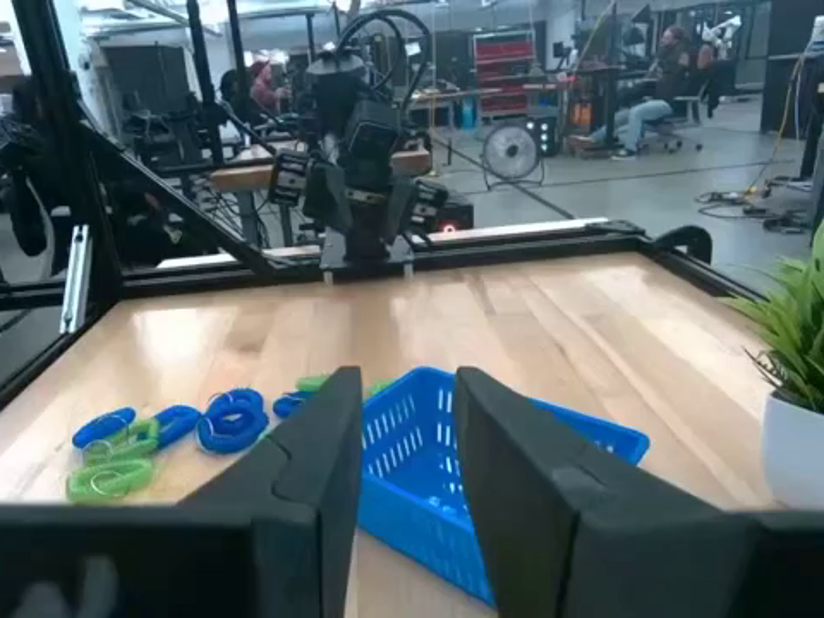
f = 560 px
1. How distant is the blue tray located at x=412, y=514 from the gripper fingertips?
approximately 17.6 centimeters
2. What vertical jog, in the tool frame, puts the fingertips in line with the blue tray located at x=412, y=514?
down: 13.0 centimeters
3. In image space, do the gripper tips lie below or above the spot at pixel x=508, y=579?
above
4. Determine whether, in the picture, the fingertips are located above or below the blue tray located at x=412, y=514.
above
